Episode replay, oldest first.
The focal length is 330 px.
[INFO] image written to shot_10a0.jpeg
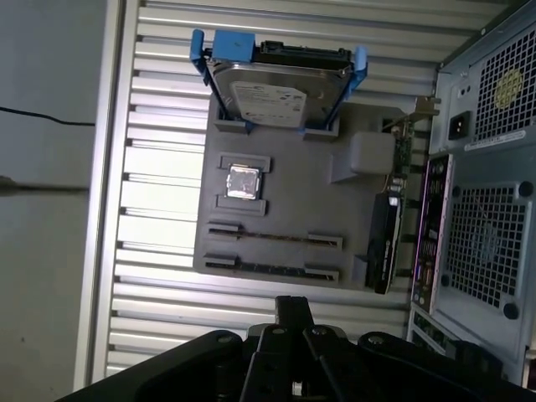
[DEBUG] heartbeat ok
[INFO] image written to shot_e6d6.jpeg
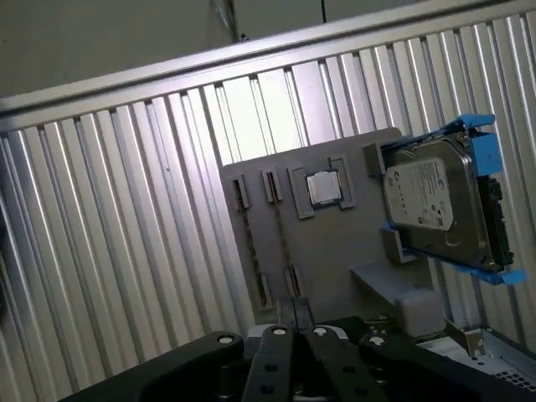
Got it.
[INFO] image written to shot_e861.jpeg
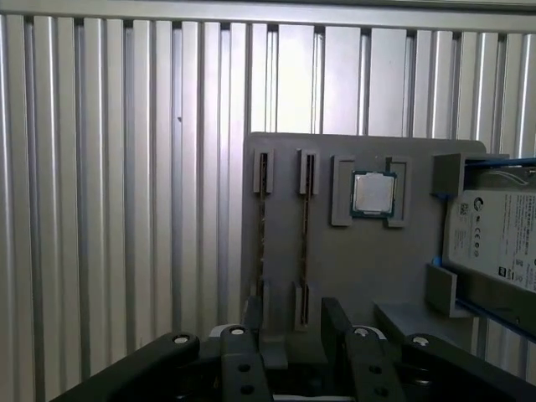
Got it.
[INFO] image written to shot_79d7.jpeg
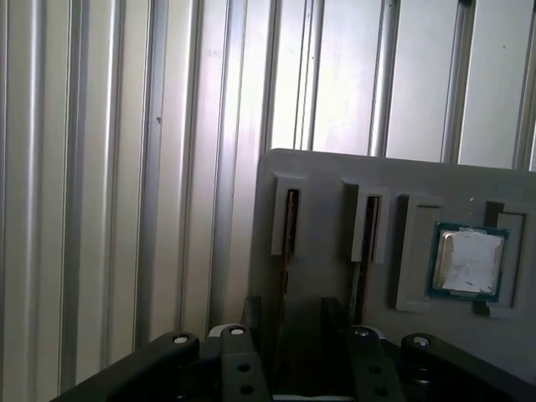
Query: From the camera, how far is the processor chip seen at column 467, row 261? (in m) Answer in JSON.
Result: {"estimate_m": 0.159}
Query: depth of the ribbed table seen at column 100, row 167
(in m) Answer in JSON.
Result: {"estimate_m": 0.173}
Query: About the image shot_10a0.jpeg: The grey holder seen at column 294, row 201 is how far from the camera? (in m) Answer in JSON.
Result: {"estimate_m": 0.365}
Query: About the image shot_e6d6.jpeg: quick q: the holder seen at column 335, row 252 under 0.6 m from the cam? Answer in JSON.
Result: {"estimate": true}
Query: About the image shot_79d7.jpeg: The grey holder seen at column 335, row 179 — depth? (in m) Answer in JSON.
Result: {"estimate_m": 0.166}
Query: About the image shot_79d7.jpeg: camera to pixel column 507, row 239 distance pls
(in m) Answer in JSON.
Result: {"estimate_m": 0.160}
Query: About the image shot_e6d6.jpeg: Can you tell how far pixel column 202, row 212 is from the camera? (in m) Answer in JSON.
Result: {"estimate_m": 0.367}
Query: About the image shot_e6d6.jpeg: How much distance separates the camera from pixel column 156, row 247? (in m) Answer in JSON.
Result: {"estimate_m": 0.367}
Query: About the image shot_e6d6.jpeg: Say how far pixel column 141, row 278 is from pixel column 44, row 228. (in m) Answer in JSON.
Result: {"estimate_m": 0.119}
